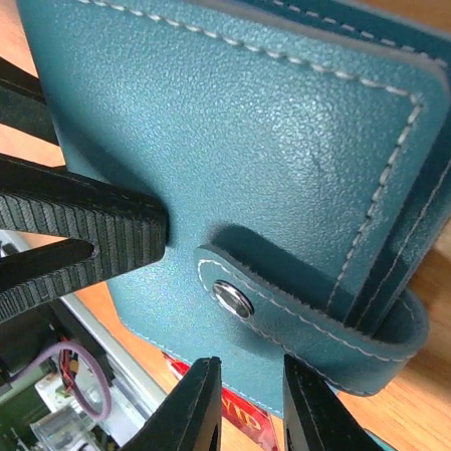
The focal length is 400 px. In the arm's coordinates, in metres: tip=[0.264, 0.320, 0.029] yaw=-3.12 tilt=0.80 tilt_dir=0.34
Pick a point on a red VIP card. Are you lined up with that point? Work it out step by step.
Red VIP card: at (253, 421)
Spot straight below the gripper: (265, 365)
Gap right in the picture ≈ -0.020 m
Gap up in the picture ≈ -0.084 m
Picture right, in the arm's axes = (cos(yaw), sin(yaw)) = (cos(-3.12), sin(-3.12)) = (-1.000, -0.022)
Picture up, in the arm's axes = (-sin(yaw), cos(yaw)) = (0.022, -1.000)
Move = gap right × picture right + gap up × picture up = -0.020 × (-1.000, -0.022) + (-0.084) × (0.022, -1.000) = (0.018, 0.084) m
New position = tip + move = (0.264, 0.320) + (0.018, 0.084) = (0.282, 0.404) m
Distance to move = √(0.018² + 0.084²) = 0.086 m
Lined up (within 0.02 m)? 0.086 ≥ 0.02, so no
